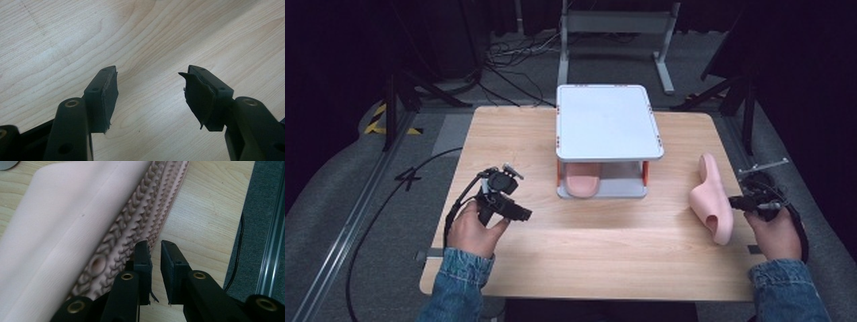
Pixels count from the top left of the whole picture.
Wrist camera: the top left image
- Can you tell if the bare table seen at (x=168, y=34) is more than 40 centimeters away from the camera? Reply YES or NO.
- NO
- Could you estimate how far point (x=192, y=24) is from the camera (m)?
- I'd say 0.206 meters.
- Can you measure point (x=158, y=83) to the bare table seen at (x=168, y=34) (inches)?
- They're about 2.8 inches apart.
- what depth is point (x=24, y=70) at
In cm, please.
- Around 17.3 centimeters.
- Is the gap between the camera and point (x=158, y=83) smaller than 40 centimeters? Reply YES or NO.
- YES
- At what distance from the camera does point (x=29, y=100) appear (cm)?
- 17.1 centimeters from the camera.
